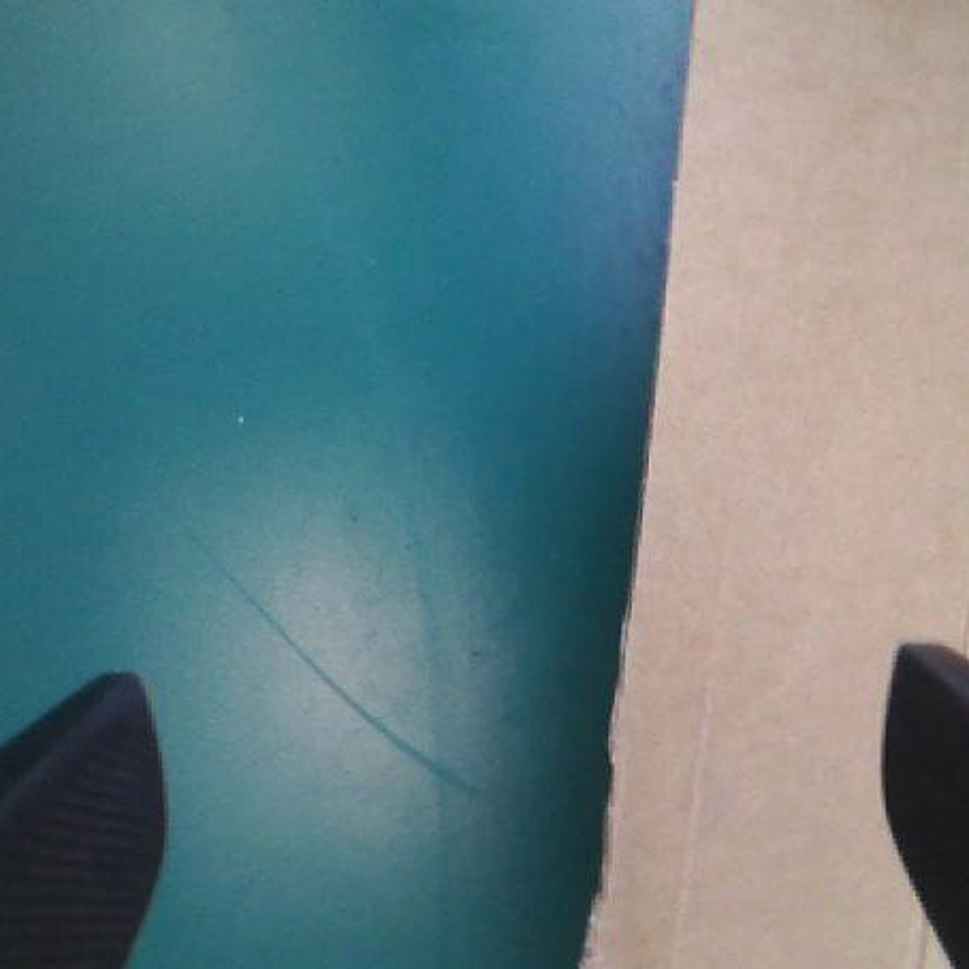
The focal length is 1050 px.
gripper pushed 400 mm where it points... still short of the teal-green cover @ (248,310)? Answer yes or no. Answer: No
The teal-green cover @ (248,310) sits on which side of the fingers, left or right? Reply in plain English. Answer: Aligning the TCP with the teal-green cover @ (248,310) requires a shift to the left.
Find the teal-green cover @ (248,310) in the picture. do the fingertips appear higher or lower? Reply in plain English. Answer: The fingertips are lower in the picture.
